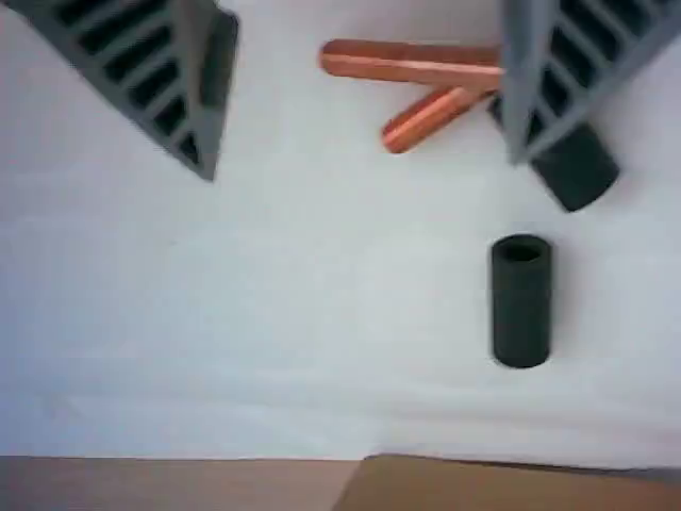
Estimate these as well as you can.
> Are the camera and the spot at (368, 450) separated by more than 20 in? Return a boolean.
False
